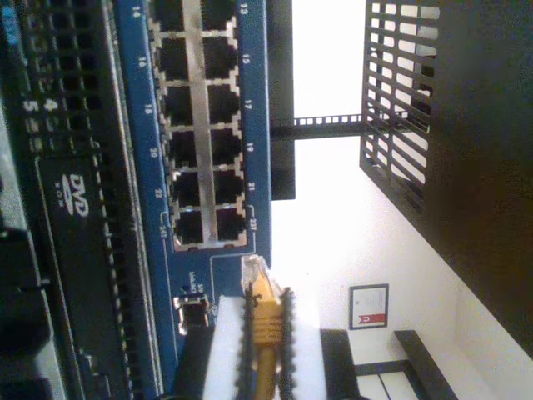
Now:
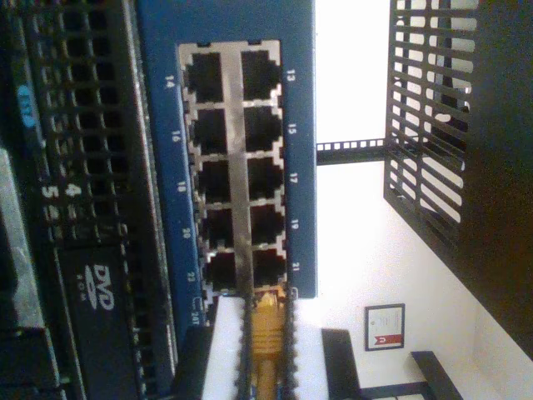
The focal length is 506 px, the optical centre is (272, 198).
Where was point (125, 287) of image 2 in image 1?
[98, 195]
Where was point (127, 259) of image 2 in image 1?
[99, 170]
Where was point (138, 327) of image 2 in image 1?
[110, 233]
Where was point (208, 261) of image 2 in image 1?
[174, 180]
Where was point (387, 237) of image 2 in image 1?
[372, 219]
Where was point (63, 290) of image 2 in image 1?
[43, 197]
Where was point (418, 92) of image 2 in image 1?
[390, 61]
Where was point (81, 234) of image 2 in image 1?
[58, 146]
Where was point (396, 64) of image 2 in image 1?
[373, 35]
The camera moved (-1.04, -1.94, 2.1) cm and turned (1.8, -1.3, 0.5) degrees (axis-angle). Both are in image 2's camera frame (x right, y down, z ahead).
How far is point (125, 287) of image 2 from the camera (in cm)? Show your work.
Same point in image 1: (98, 195)
Lens distortion: small
Corrected for the turn = (98, 195) rotated by (-1.8, 1.3, -0.5) degrees = (111, 212)
Shift in y = 212 - 287 = -75 px
Pixels from centre = 212 - 198 = 14 px
Depth = (focal length * move down - pixels from centre * move ahead) / shift = (506 * (-1.94) - 14 * 2.1) / (-75) = (-981.64 - 29.4) / (-75) = -1011.04 / (-75) = 13.5 cm
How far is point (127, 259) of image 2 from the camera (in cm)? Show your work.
Same point in image 1: (99, 170)
Lens distortion: small
Corrected for the turn = (99, 170) rotated by (-1.8, 1.3, -0.5) degrees = (112, 188)
Shift in y = 188 - 259 = -71 px
Pixels from centre = 188 - 198 = -10 px
Depth = (focal length * move down - pixels from centre * move ahead) / shift = (506 * (-1.94) - (-10) * 2.1) / (-71) = (-981.64 - (-21)) / (-71) = -960.64 / (-71) = 13.5 cm
